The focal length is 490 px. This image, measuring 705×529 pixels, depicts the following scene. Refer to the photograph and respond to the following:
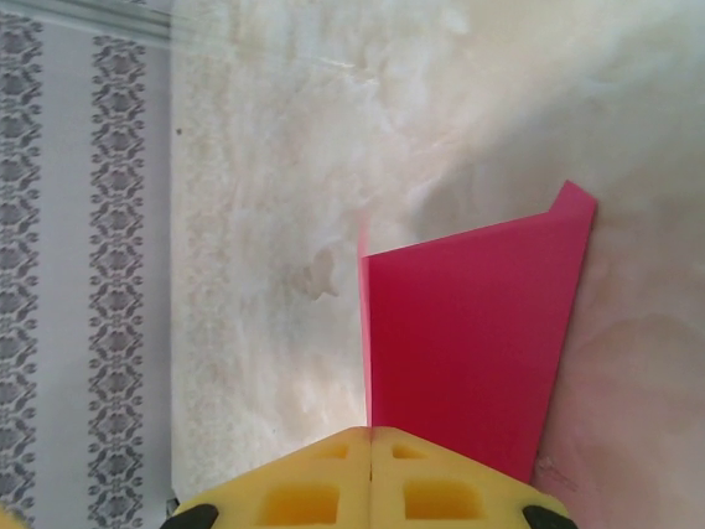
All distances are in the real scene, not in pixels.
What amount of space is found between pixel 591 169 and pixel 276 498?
11.0cm

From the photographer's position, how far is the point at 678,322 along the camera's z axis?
0.107 m

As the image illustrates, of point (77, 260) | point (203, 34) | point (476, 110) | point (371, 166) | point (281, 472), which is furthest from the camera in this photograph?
point (77, 260)

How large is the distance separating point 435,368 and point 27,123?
0.717 m

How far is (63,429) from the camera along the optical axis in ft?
2.106

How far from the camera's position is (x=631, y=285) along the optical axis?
0.116 m

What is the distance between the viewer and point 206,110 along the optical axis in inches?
20.74

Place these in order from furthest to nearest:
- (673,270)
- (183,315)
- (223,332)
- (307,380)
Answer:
(183,315)
(223,332)
(307,380)
(673,270)

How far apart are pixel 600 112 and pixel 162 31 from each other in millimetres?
735

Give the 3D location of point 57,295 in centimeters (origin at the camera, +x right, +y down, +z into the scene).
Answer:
(-38.8, 4.1, 65.1)

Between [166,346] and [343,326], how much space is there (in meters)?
0.543

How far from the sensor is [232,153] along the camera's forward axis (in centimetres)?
43.3

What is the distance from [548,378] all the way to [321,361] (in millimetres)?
154

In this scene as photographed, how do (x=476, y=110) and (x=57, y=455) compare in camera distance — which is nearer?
(x=476, y=110)

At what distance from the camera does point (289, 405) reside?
30.5 cm

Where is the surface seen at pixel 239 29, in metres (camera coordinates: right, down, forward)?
(-0.098, -0.204, 0.425)

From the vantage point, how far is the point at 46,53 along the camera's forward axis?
2.151 ft

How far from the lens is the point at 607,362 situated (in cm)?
12.1

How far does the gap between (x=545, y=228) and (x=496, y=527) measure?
0.285ft

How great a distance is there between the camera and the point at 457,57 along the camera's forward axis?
0.173 metres

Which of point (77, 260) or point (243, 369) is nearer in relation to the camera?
point (243, 369)

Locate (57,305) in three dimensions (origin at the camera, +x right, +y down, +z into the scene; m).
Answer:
(-0.388, 0.054, 0.650)

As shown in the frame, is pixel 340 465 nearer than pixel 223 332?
Yes
